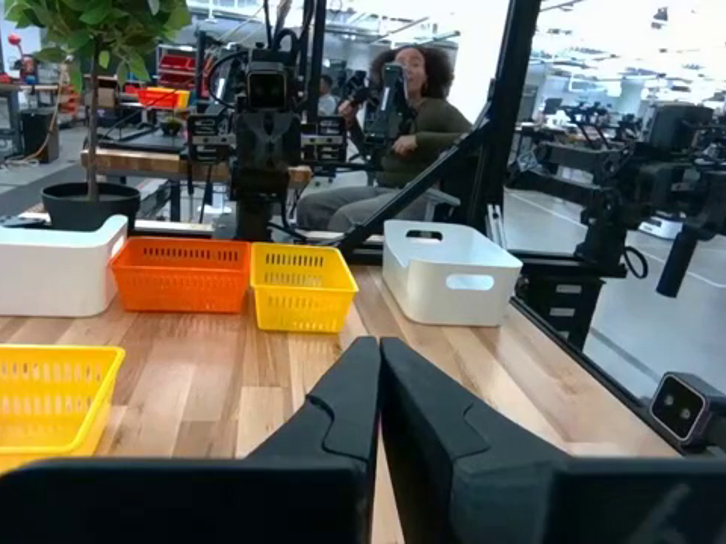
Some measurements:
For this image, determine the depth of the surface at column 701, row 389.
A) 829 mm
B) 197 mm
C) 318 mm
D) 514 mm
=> D
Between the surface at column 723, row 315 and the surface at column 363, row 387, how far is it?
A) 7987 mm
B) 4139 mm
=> B
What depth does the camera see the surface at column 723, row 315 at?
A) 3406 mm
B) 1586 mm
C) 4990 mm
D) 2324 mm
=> A
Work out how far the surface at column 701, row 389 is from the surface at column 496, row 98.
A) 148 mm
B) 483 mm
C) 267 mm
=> B
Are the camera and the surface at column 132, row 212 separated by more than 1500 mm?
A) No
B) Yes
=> A
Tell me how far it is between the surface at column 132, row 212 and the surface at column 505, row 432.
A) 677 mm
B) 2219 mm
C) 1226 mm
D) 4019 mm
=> A
